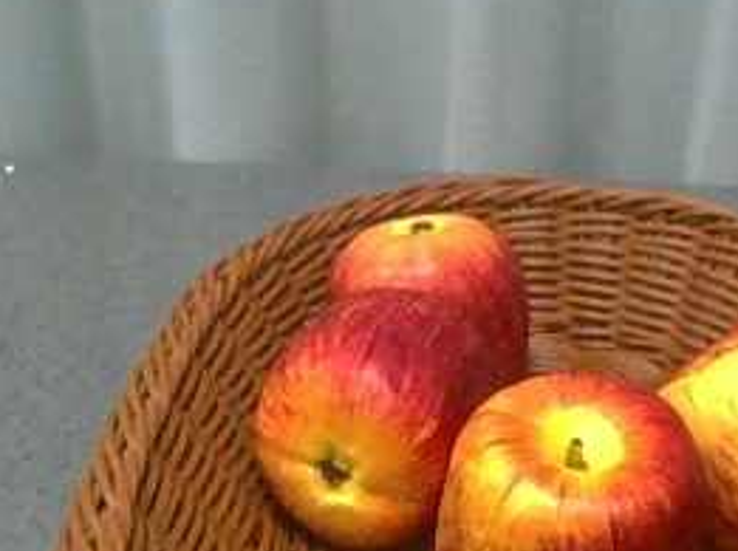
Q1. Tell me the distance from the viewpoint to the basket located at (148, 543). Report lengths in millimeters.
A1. 260

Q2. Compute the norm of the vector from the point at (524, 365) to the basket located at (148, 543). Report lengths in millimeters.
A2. 164

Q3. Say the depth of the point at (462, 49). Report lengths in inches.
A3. 25.5

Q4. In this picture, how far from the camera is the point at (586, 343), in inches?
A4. 17.4

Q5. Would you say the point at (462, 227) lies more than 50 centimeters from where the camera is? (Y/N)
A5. N.

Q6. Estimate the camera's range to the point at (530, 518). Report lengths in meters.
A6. 0.255

